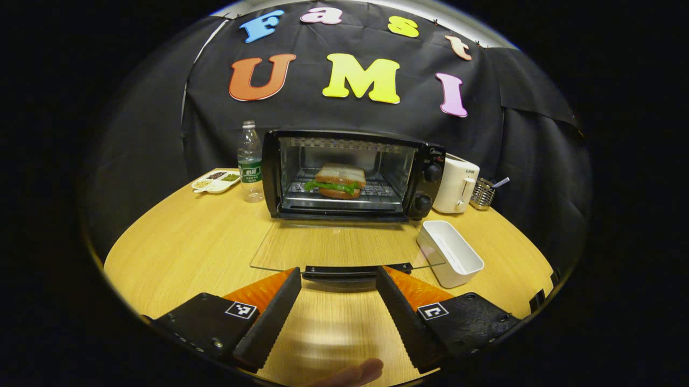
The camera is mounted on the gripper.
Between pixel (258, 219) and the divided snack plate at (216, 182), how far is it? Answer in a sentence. The distance separating the divided snack plate at (216, 182) and pixel (258, 219) is roughly 253 millimetres.
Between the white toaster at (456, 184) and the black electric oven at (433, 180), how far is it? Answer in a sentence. The distance separating the black electric oven at (433, 180) and the white toaster at (456, 184) is roughly 121 millimetres.
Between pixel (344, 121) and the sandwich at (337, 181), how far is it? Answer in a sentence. The distance separating the sandwich at (337, 181) and pixel (344, 121) is roughly 427 millimetres.
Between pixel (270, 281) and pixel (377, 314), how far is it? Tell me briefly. The distance separating pixel (377, 314) and pixel (270, 281) is roughly 137 millimetres.
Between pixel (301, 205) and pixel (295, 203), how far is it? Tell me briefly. The distance separating pixel (295, 203) and pixel (301, 205) is roughly 12 millimetres.
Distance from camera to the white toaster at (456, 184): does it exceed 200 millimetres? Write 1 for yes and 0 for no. 1
